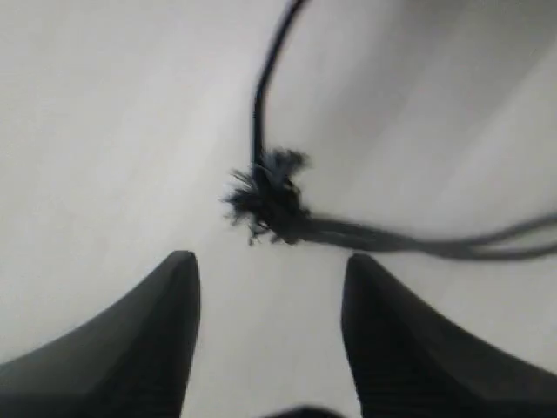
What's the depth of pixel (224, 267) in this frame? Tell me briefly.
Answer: Estimated at 282 mm.
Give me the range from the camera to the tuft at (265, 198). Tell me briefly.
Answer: The depth is 269 mm.
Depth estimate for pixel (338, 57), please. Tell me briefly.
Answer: Somewhere near 246 mm.
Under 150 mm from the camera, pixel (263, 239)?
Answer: no
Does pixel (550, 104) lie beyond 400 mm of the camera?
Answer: no
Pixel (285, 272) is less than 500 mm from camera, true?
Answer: yes
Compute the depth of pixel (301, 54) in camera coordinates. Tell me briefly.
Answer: It's roughly 247 mm from the lens.
